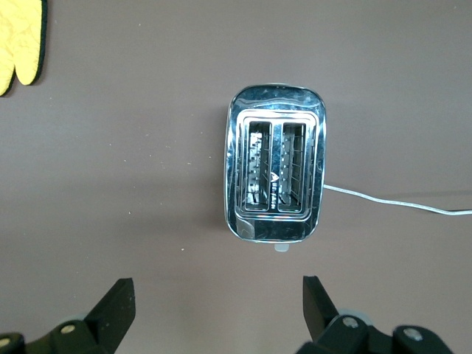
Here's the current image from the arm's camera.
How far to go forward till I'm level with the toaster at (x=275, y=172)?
It's 0.282 m.
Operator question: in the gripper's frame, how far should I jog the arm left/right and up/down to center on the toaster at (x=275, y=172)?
The gripper should go 0.071 m to the right and 0.035 m up.
